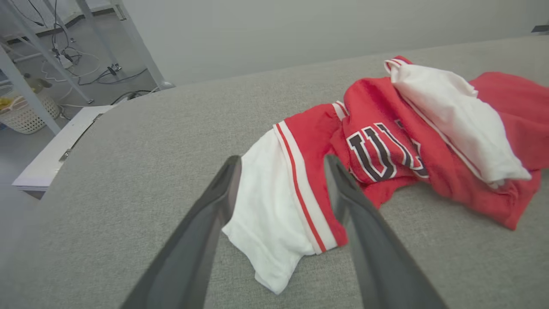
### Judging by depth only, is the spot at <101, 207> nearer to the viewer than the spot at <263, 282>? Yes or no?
No.

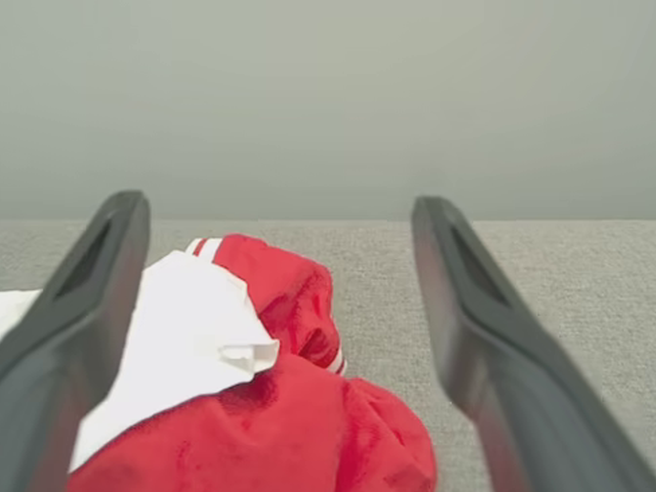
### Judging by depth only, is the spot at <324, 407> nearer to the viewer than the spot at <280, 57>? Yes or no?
Yes.

